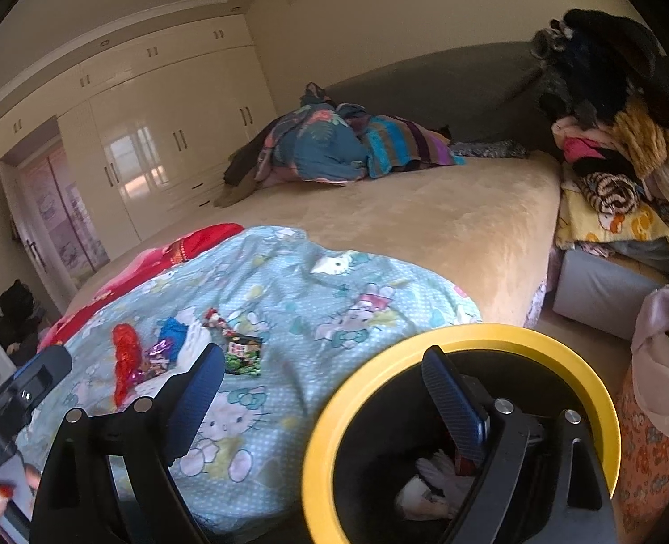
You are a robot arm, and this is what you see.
- What's the depth to point (175, 149) (feet)?
= 7.4
- Do you think point (100, 188) or point (183, 427) is closer to the camera?
= point (183, 427)
- Which of point (118, 121) or point (272, 198) is the shorter distance from the camera?
= point (272, 198)
- How far off is point (193, 342) from whoever took this picture (feet)?
= 1.0
- Could you estimate how far point (220, 229) is from the camera (feet)?
= 2.6
- Measure how far point (183, 427) and point (100, 188) are from each other. Measure in feet.
= 9.8
- Compute the norm of the vector from point (220, 229) to point (118, 121). Measure in feet.
= 8.0
